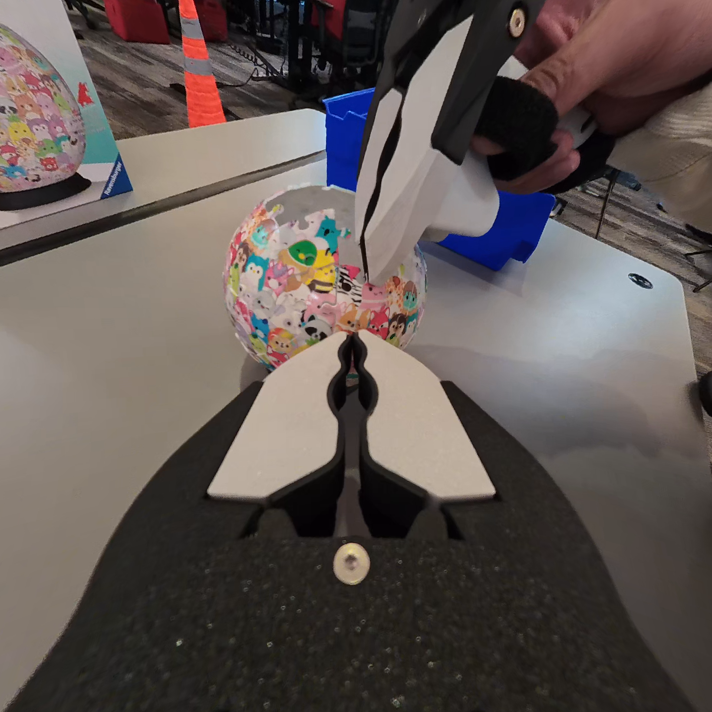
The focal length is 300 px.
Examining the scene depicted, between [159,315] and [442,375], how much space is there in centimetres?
24.6

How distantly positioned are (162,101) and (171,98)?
9.0 centimetres

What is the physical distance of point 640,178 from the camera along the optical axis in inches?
7.07

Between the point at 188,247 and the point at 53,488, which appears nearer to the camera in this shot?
the point at 53,488

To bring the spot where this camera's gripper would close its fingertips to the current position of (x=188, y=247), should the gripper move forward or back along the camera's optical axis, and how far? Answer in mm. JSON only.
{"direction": "forward", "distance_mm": 162}

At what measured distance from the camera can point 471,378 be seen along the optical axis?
0.887 feet

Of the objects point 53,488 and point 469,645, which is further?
point 53,488

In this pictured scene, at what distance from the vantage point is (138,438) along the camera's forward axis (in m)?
0.189

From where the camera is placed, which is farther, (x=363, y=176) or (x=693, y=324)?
(x=693, y=324)

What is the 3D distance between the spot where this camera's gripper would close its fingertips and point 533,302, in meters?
0.310

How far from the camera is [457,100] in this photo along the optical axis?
0.097m

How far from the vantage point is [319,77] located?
9.348 ft

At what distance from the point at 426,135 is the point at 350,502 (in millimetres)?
193

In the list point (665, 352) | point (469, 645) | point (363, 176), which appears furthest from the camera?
point (665, 352)

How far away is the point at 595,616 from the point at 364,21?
10.628ft

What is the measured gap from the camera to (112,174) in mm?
321

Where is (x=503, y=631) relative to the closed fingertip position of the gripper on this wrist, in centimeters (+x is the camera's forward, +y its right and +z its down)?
(-10.1, 2.2, 4.8)

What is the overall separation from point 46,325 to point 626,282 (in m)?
0.661

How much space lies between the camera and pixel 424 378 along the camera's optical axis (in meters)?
0.097

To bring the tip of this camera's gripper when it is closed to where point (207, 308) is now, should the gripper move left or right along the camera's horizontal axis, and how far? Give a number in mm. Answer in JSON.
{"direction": "left", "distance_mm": 129}

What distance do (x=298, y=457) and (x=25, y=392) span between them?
23.3 cm

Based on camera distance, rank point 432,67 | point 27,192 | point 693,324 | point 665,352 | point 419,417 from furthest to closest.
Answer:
point 693,324 → point 665,352 → point 27,192 → point 432,67 → point 419,417

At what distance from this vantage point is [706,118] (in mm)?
135

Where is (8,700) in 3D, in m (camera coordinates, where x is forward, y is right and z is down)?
(0.122, -0.141, 0.140)

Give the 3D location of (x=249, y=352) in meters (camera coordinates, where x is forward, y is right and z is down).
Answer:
(0.175, -0.063, -0.002)

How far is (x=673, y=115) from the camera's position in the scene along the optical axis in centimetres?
14.0

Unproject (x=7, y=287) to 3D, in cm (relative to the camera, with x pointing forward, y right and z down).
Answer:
(23.7, -27.6, -5.4)
